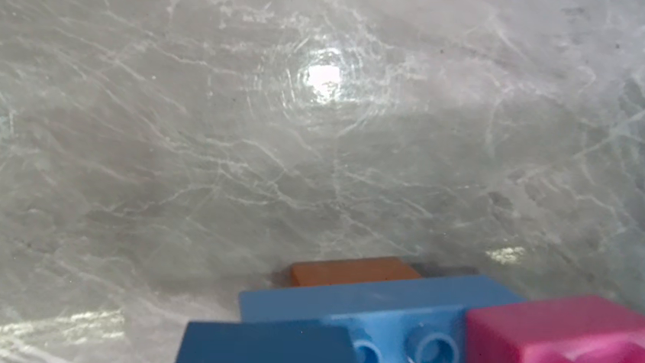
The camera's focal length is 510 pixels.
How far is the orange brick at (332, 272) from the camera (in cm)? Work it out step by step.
True span ≈ 3.3 cm
Opposite edges: (290, 275), (410, 267)
Span in pixels = √((410 − 290)² + (275 − 267)²) = 120 px
Distance from the camera = focal length × true span / span in pixels = 510 × 3.3 / 120 = 14.0 cm
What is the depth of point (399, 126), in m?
0.147
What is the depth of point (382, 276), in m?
0.137
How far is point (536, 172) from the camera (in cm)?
15.2
